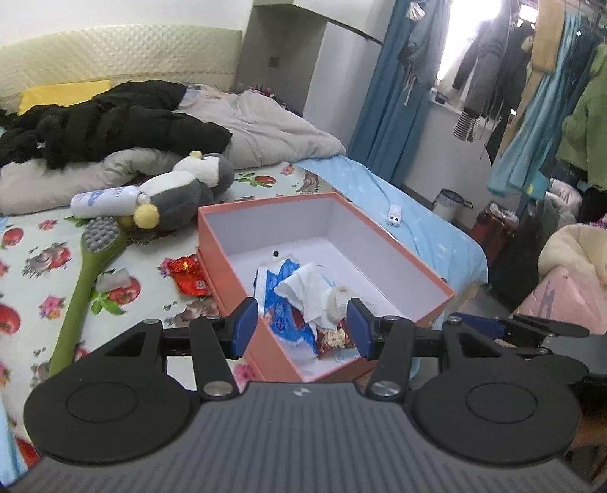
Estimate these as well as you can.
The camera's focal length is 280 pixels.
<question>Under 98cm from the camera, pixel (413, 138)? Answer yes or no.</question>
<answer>no</answer>
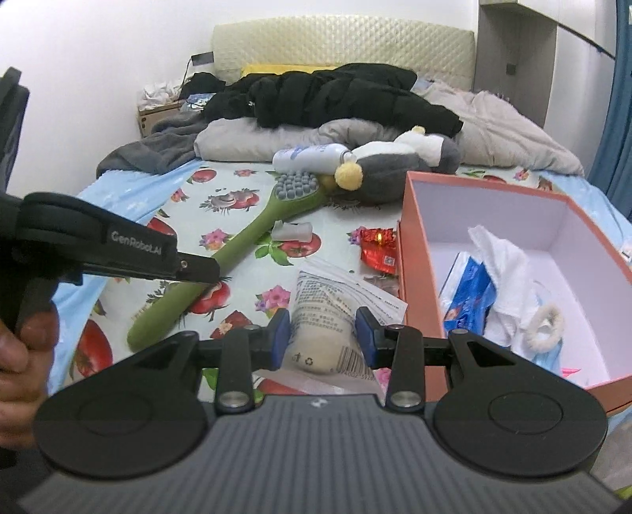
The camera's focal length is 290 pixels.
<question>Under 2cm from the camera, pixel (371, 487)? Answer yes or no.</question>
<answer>no</answer>
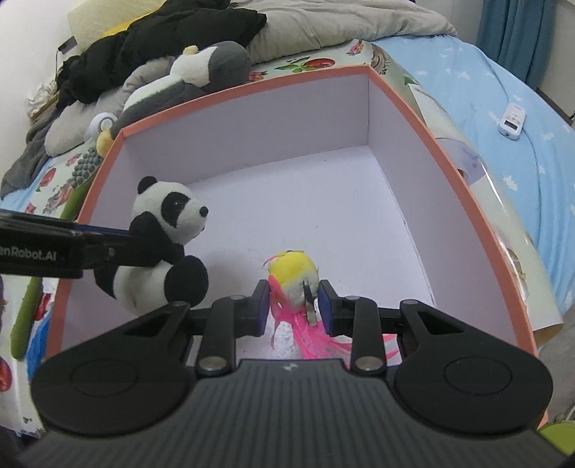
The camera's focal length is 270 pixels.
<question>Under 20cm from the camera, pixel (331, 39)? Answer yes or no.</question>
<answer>no</answer>
